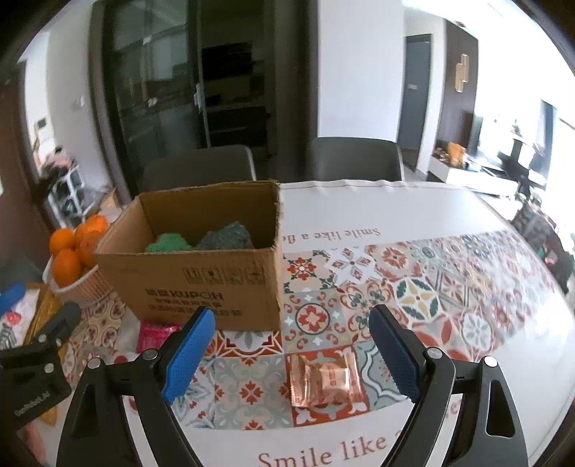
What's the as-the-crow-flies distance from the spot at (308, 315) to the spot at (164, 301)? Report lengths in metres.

about 0.198 m

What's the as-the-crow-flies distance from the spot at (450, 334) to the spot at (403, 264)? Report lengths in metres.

about 0.161 m

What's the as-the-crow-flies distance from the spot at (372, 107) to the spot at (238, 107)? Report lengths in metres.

about 2.198 m

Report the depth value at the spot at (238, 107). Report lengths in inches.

about 103.1 in

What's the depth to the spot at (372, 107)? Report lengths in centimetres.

about 118.0 cm

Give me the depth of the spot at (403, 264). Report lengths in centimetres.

about 37.9 cm

